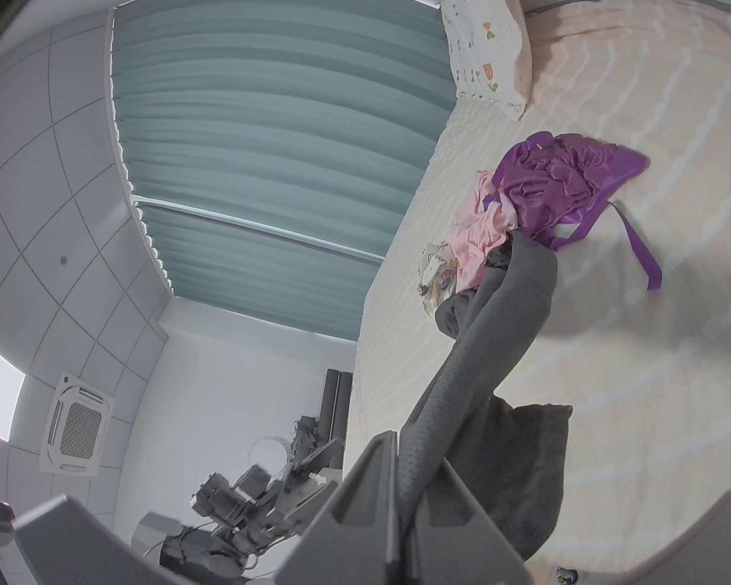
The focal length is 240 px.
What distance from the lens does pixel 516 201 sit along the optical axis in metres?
0.317

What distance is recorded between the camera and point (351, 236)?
2011 millimetres

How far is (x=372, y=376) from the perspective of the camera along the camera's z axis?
117.4cm

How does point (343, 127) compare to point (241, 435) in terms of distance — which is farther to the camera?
point (241, 435)

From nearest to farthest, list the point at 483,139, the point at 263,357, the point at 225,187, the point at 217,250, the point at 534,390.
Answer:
the point at 534,390 → the point at 483,139 → the point at 225,187 → the point at 217,250 → the point at 263,357

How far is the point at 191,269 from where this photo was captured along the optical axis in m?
2.533

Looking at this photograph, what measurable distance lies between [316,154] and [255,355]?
249.9 cm

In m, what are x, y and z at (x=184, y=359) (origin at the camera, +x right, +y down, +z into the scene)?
(-2.492, 0.860, 2.816)

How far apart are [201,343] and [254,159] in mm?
2519

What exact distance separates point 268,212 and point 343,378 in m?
2.132

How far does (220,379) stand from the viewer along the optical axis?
2826mm

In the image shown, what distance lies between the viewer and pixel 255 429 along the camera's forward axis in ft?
8.603

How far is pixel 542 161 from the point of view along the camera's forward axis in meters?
0.280

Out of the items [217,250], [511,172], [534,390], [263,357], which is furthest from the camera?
[263,357]

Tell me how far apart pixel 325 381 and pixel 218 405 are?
1449 millimetres

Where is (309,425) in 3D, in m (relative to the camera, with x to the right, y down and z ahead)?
(-0.671, 1.495, 2.504)

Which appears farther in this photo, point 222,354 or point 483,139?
point 222,354

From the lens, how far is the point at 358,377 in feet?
4.933

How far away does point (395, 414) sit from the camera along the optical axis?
73.9 cm

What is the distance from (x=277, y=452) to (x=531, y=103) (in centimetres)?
350.0

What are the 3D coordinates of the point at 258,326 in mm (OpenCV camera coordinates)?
(-1443, 434, 3101)

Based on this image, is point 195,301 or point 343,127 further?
point 195,301

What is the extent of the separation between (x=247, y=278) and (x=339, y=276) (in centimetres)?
106.6
